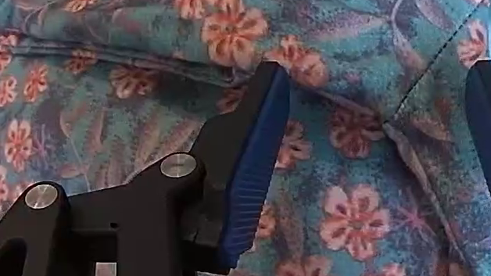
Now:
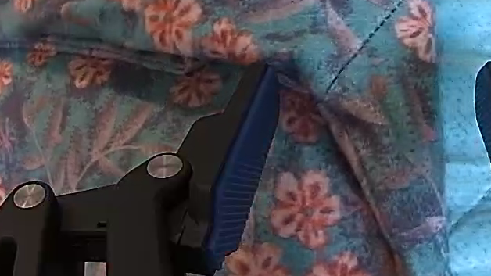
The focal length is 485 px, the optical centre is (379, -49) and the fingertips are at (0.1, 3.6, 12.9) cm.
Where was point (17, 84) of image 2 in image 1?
[54, 91]
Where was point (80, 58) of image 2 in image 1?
[123, 67]
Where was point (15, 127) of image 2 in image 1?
[52, 134]
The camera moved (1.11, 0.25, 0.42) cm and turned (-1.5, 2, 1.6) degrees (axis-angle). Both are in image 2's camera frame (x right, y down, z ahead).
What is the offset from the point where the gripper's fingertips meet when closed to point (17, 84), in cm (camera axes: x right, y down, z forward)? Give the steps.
Match in image 1: (54, 91)
Lens distortion: too large to triangulate
Estimated depth ≈ 14.8 cm
Right of the camera ≈ -14.5 cm
Down from the camera ≈ 5.3 cm
From the fingertips = (right, down, depth) - fingertips = (-14.5, 5.3, 14.8) - (0.1, 3.6, 12.9) = (-14.6, 1.7, 1.9) cm
Between the fingers? no
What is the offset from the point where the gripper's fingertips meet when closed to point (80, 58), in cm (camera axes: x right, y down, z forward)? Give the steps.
Match in image 1: (123, 67)
Lens distortion: too large to triangulate
Estimated depth ≈ 15.1 cm
Right of the camera ≈ -11.0 cm
Down from the camera ≈ 3.9 cm
From the fingertips = (right, down, depth) - fingertips = (-11.0, 3.9, 15.1) - (0.1, 3.6, 12.9) = (-11.1, 0.3, 2.2) cm
Between the fingers? no
